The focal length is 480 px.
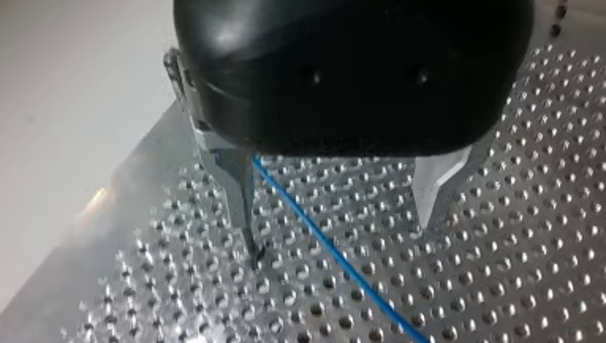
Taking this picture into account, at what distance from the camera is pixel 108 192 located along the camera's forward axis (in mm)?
371

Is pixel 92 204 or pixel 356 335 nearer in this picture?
pixel 356 335

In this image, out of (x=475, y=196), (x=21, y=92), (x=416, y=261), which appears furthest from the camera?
(x=21, y=92)

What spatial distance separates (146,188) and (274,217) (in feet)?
0.34

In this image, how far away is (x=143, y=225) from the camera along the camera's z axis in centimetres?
35.3

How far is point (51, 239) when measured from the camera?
1.152 feet

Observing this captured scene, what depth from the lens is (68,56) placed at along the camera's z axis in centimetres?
48.3

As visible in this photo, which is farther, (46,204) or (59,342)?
(46,204)

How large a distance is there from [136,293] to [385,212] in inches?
7.15

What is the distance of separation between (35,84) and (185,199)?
0.21 metres

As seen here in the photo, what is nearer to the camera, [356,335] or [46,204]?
[356,335]

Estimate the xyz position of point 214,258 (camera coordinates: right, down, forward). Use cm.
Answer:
(-6.2, 6.1, 33.4)

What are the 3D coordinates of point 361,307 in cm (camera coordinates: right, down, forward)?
(3.8, 8.8, 30.7)

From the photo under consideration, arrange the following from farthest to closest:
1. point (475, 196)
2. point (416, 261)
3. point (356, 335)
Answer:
point (475, 196)
point (416, 261)
point (356, 335)

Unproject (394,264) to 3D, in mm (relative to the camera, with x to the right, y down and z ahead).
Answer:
(62, 63, 323)

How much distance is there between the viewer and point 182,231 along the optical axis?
0.35 metres

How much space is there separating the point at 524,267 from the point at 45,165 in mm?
373

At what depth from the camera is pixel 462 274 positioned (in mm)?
319

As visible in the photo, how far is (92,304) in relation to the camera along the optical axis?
0.32m

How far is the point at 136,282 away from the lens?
0.33 meters

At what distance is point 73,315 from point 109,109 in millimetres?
190

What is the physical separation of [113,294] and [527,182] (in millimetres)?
307

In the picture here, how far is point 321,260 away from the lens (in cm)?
32.8
